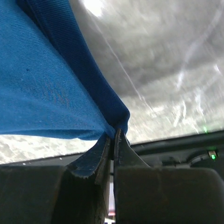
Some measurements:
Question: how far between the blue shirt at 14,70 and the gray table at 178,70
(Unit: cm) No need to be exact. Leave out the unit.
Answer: 13

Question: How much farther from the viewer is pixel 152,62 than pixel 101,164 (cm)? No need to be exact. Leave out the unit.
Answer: 6

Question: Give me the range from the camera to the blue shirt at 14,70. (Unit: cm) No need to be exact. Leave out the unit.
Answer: 15

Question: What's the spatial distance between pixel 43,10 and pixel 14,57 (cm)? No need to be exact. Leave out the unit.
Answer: 5

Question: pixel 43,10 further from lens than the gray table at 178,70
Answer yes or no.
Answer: No.

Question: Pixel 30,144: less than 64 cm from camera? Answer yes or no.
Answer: Yes.

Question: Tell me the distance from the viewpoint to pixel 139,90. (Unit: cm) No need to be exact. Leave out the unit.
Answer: 17

